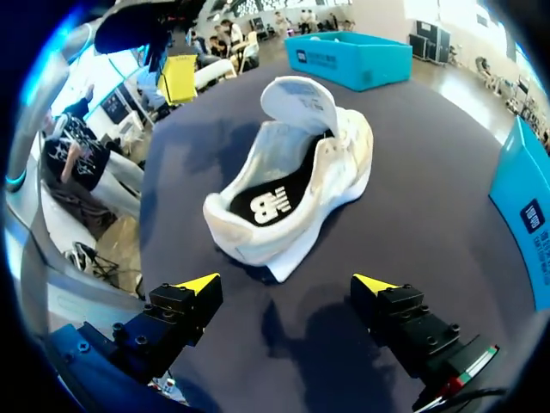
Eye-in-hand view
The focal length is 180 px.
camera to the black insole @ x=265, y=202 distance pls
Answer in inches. 7.5 inches
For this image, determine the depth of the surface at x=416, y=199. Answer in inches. 8.6 inches
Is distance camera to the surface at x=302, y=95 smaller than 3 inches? no
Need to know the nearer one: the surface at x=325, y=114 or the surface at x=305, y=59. the surface at x=325, y=114
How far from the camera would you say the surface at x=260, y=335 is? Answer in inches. 7.1 inches
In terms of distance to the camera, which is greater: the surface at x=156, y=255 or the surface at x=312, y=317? the surface at x=156, y=255
